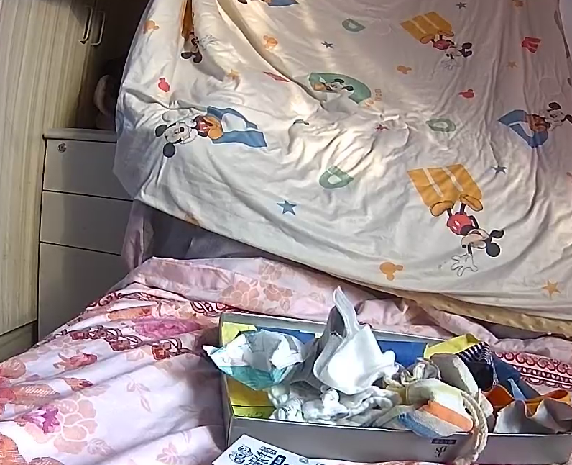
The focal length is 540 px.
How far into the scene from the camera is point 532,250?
776 mm

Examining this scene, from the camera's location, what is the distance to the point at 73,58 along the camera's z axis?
1269 millimetres

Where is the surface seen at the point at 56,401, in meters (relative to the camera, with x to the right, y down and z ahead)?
(-0.180, 0.127, 0.380)

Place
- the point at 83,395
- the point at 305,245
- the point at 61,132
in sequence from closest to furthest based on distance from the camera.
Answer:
the point at 83,395, the point at 305,245, the point at 61,132

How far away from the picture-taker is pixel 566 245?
0.775 meters

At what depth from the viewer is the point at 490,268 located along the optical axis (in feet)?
2.543

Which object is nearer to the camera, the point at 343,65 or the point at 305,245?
the point at 305,245

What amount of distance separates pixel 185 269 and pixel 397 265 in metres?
0.311

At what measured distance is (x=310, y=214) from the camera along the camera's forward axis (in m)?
0.807

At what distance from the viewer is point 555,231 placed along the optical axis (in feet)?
2.580

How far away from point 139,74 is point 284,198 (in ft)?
1.228

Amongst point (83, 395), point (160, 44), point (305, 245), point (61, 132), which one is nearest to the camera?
point (83, 395)

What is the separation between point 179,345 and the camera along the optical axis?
58.2cm

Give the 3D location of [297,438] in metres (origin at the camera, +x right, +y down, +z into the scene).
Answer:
(0.010, 0.159, 0.401)

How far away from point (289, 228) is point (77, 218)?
67.6 cm

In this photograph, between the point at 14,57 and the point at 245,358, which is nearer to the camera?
the point at 245,358

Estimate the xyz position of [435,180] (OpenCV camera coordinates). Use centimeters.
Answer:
(23.8, -9.0, 84.4)

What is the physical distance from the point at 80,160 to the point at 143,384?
2.959 ft

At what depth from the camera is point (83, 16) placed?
1260 millimetres

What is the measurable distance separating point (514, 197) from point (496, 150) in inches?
4.95

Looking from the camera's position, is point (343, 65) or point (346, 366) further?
point (343, 65)

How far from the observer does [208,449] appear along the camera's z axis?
15.41 inches

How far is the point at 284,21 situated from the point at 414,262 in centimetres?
64.9
